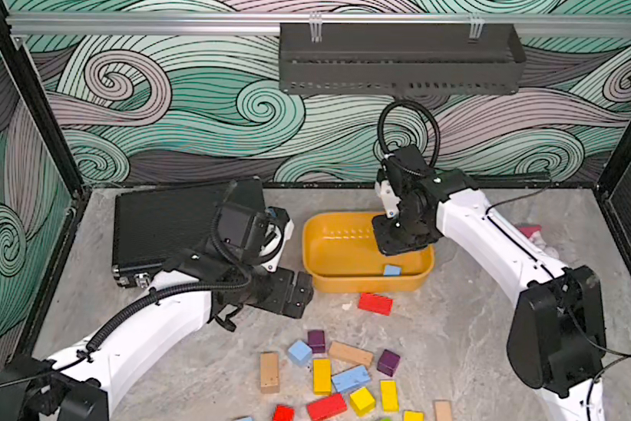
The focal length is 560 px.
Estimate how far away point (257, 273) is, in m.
0.757
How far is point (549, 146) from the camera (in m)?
1.217
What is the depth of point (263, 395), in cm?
92.4
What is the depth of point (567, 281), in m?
0.618
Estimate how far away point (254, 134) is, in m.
1.178
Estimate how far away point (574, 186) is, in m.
1.275
